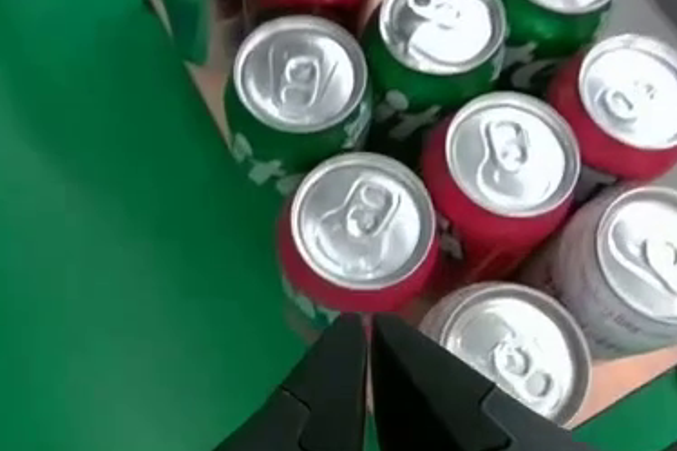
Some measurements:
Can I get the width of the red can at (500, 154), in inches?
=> Approx. 2.2 in
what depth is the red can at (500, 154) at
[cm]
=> Approx. 23.2 cm
